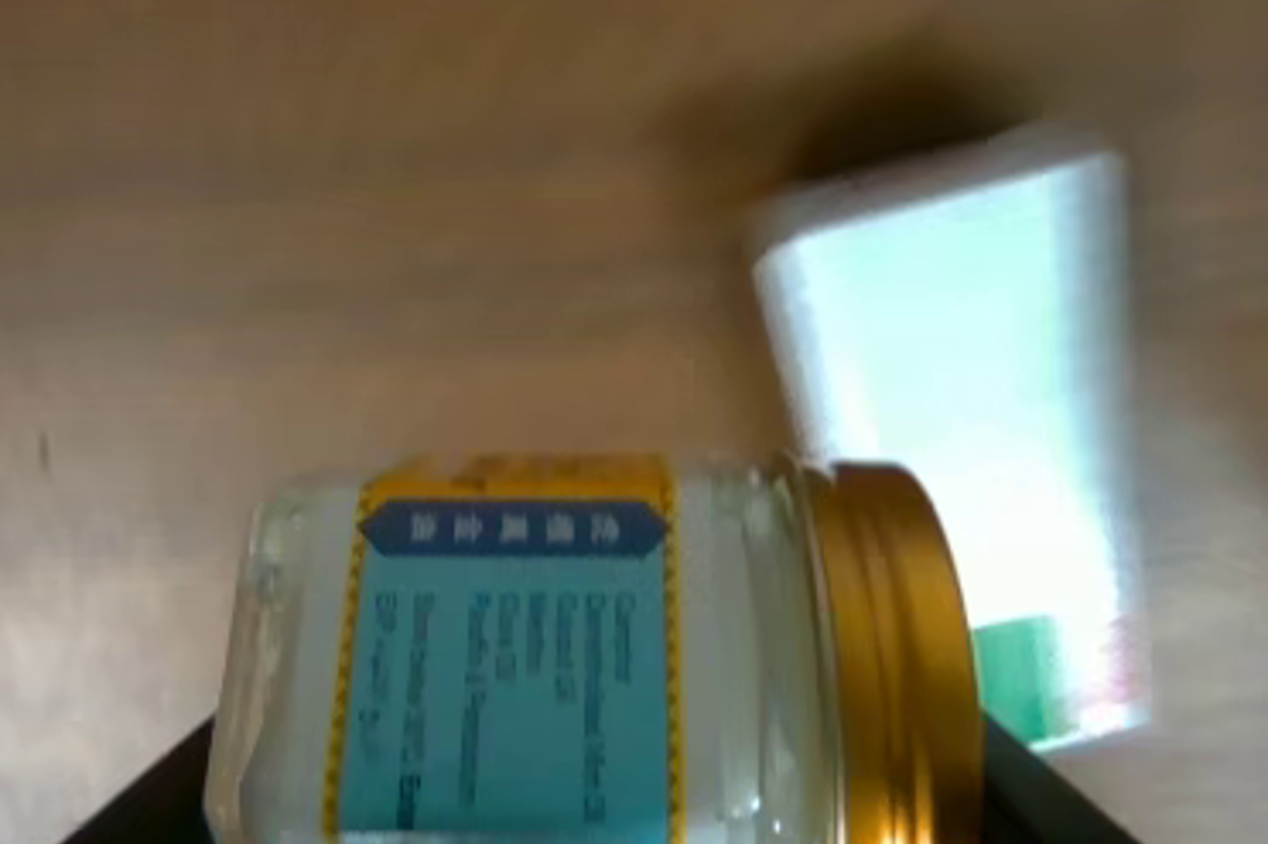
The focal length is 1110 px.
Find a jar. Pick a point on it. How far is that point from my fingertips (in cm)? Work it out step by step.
Where the fingertips would meet: pixel (599, 747), depth ≈ 9.5 cm
Jar: pixel (599, 743), depth ≈ 6.8 cm
Forward = object depth - fingertip depth = 6.8 - 9.5 = -2.7 cm
Right of the fingertips ≈ 0.0 cm
Down from the fingertips ≈ -1.0 cm
Straight-line distance = √(forward² + right² + down²) = √((-2.7)² + 0.0² + (-1.0)²) = 2.9 cm
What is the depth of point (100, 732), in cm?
24.5
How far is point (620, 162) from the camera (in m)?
0.192
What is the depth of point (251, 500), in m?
0.220
